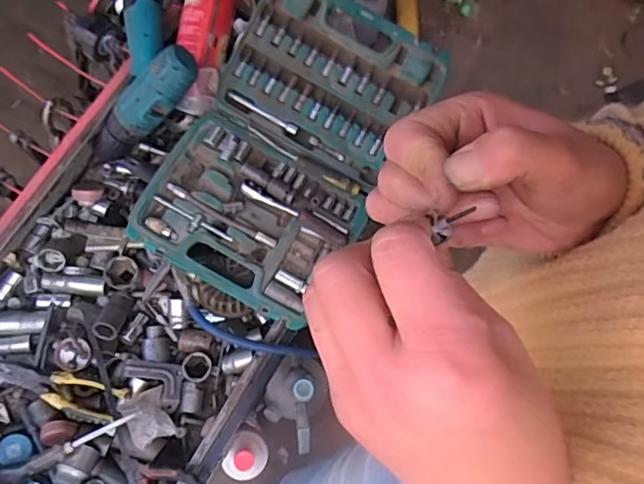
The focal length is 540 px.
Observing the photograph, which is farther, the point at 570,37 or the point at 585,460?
the point at 570,37

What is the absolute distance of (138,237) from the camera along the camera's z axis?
2.145 feet

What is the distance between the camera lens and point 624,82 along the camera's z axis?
5.576ft

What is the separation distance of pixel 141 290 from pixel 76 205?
0.139 meters

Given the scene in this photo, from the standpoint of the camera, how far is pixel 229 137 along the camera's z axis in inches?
27.03

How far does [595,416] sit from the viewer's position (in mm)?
219

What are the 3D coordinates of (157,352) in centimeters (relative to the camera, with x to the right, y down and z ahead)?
(-20.1, 13.5, 65.5)

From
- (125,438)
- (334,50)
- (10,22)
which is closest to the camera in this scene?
(125,438)

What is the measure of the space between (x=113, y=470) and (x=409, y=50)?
61.4 cm

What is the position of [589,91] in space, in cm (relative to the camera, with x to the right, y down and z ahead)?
(81.0, -45.2, 164.3)

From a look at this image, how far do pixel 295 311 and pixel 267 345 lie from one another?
0.169ft

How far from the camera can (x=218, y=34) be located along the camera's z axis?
71.6 cm

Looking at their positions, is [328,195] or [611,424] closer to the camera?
[611,424]

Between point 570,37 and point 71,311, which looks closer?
point 71,311

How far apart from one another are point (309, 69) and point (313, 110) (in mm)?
49

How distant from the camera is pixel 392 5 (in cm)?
142.9

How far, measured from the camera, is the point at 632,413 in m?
0.206

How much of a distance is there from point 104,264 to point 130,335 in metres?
0.095

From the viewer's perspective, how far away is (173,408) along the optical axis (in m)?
0.650

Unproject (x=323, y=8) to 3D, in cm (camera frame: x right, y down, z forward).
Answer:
(0.2, -28.3, 67.4)

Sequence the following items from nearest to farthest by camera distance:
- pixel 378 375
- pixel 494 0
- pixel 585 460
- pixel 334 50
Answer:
pixel 378 375, pixel 585 460, pixel 334 50, pixel 494 0

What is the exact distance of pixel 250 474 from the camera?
42.22 inches

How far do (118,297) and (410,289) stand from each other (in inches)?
22.61
